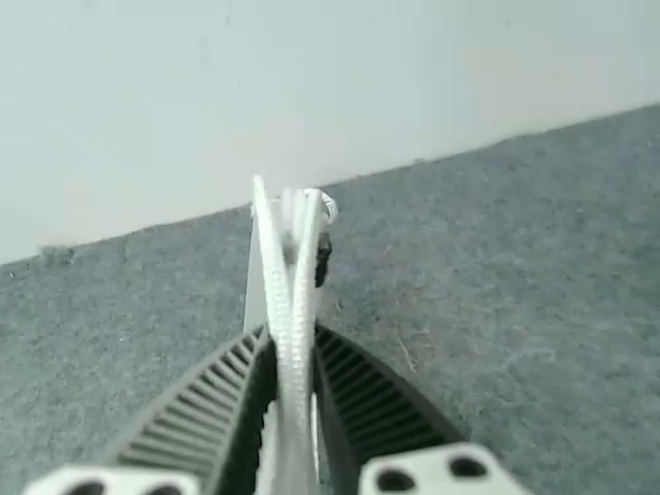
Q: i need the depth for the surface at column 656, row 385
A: Approximately 29.5 cm.
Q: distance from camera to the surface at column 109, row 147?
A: Approximately 44.2 cm.
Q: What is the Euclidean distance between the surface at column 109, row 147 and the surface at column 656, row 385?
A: Approximately 47.6 cm.
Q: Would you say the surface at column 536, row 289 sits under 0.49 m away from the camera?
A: Yes.
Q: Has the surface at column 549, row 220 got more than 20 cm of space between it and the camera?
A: Yes.
